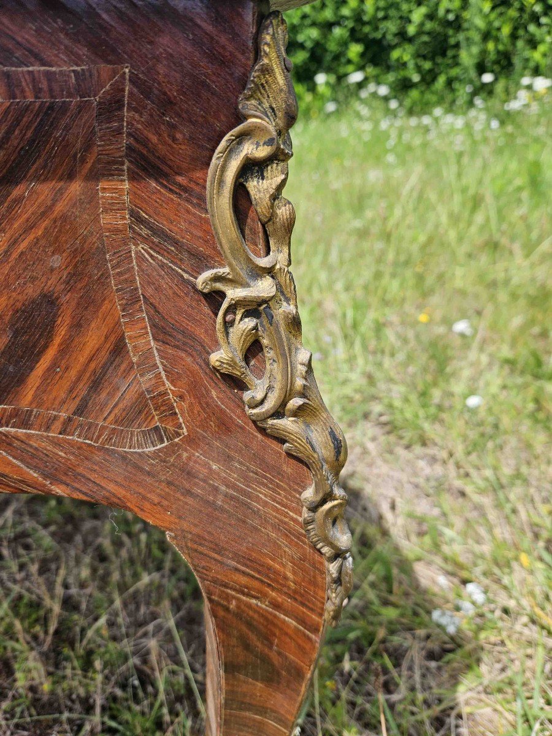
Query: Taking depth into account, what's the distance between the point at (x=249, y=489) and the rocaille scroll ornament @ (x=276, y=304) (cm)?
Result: It comes to 6.6 cm.
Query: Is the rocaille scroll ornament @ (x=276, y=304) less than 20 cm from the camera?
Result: no
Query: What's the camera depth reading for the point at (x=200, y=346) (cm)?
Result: Maybe 27.6 cm.
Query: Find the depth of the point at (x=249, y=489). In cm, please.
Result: Its depth is about 29.4 cm.
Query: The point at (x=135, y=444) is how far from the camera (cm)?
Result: I'd estimate 28.7 cm.
